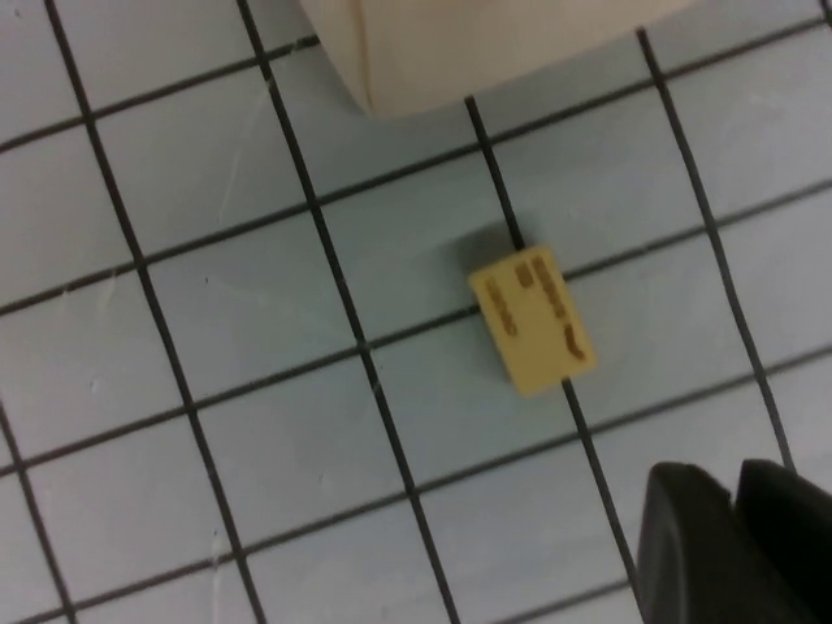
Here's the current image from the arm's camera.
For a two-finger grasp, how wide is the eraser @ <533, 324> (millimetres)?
23
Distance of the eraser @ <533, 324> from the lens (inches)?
8.1
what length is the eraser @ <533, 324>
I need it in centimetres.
3.6
